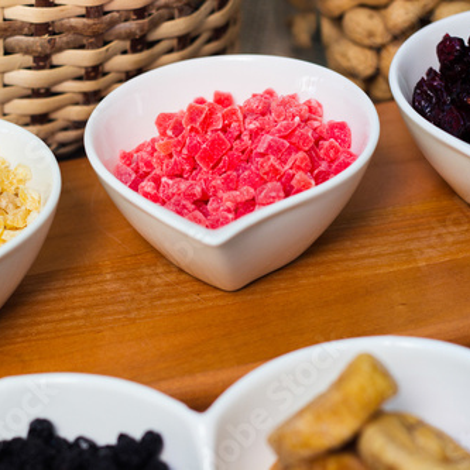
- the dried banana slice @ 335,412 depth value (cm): 34.8
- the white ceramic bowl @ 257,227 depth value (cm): 41.7
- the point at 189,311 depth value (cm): 44.8
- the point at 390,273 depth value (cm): 46.1
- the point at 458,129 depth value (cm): 46.2
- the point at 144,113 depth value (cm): 49.1
